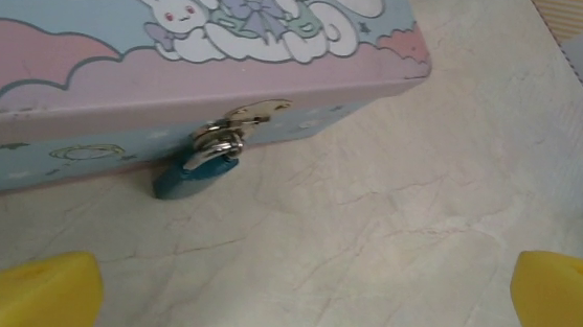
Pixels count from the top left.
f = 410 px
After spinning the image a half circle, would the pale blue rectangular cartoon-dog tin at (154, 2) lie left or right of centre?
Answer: Right.
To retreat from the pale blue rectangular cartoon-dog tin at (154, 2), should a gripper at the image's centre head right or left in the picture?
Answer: Right.
